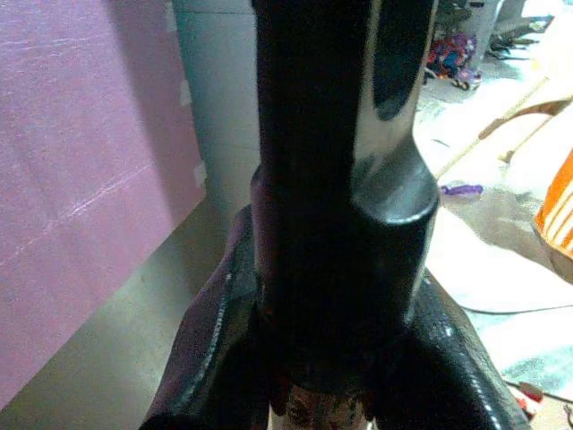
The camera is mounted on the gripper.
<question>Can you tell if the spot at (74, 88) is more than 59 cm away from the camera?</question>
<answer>no</answer>
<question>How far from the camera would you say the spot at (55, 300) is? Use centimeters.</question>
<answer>That's 40.1 cm.</answer>
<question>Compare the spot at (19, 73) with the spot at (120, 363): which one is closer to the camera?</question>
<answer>The spot at (19, 73) is the nearer one.</answer>
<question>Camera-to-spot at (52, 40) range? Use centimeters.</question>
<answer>The depth is 35.7 cm.</answer>
